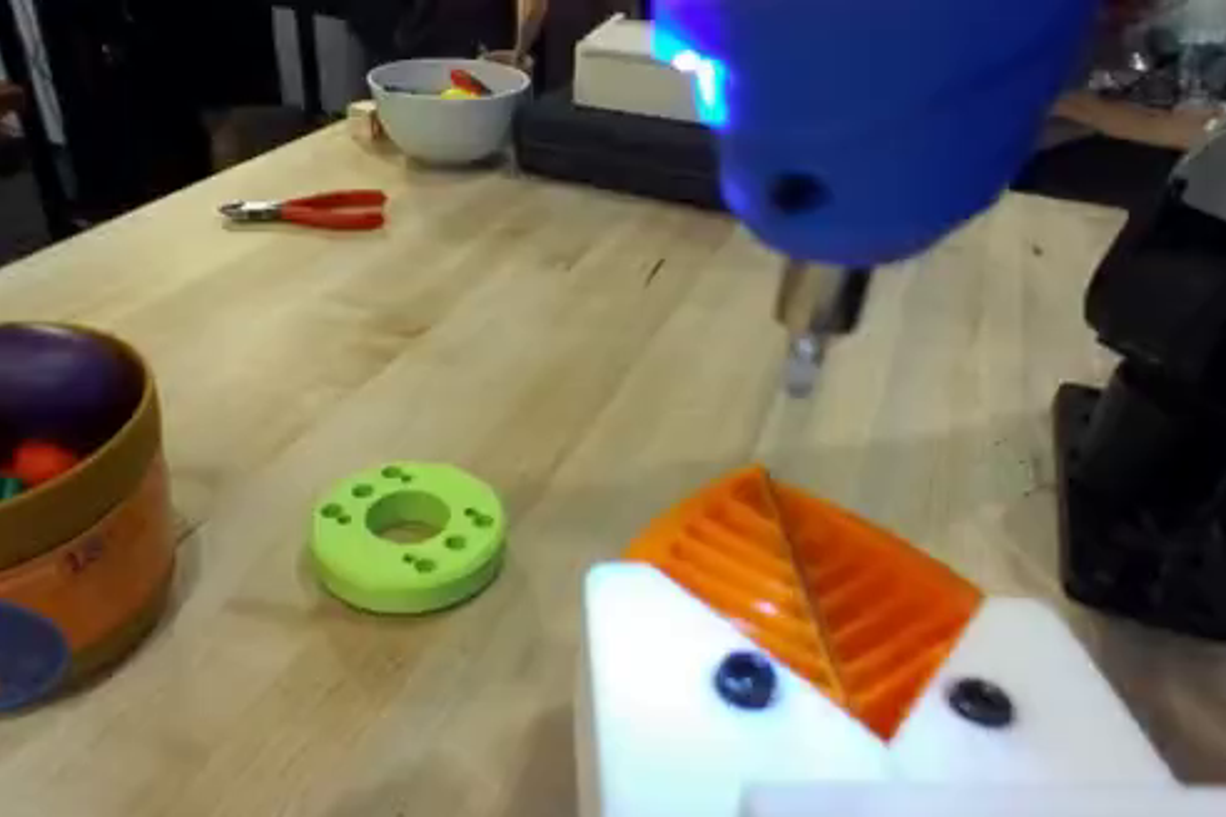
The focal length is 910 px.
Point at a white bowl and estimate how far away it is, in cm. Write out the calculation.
Pixel: (444, 105)
Opposite edges: (377, 112), (514, 112)
Span in pixels = 514 - 377 = 137 px
Actual span ≈ 12.4 cm
Distance = focal length * actual span / span in pixels = 910 * 12.4 / 137 = 82.4 cm
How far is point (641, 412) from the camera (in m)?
0.53
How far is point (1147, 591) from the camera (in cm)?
40.3
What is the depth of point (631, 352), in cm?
58.3
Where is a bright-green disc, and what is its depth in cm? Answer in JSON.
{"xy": [407, 534], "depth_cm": 42.3}
